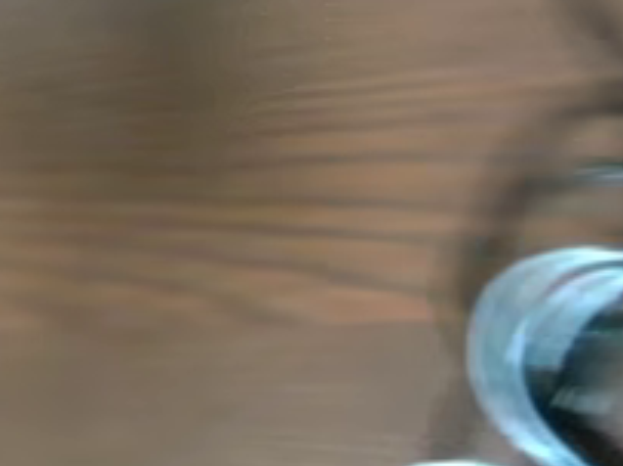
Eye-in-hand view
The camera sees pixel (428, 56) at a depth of 37.5 cm.
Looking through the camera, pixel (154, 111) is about 42.5 cm away.
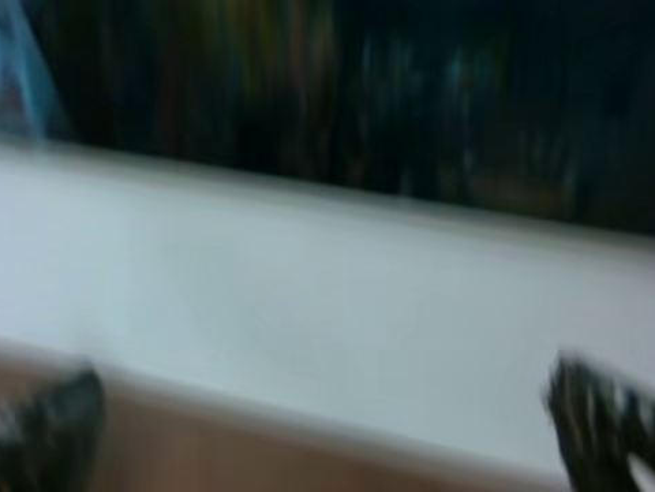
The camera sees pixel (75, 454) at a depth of 8.3 cm.
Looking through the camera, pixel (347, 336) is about 66.8 cm away.
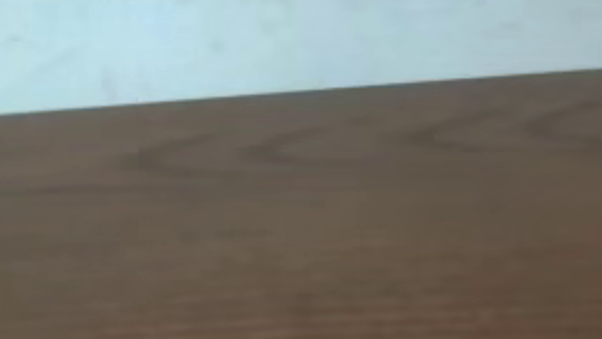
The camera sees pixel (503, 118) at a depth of 57.1 cm.
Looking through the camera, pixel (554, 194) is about 47.0 cm away.
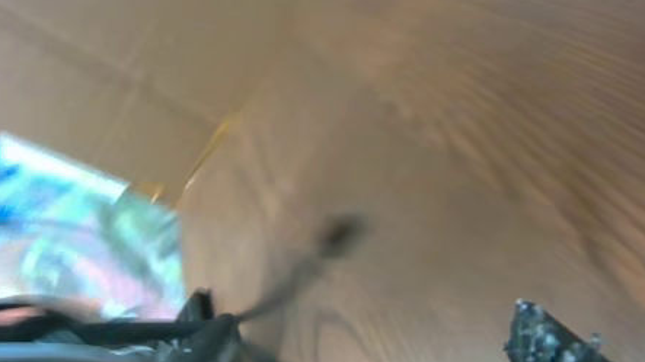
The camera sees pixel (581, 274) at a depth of 29.4 cm.
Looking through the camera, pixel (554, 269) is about 31.1 cm away.
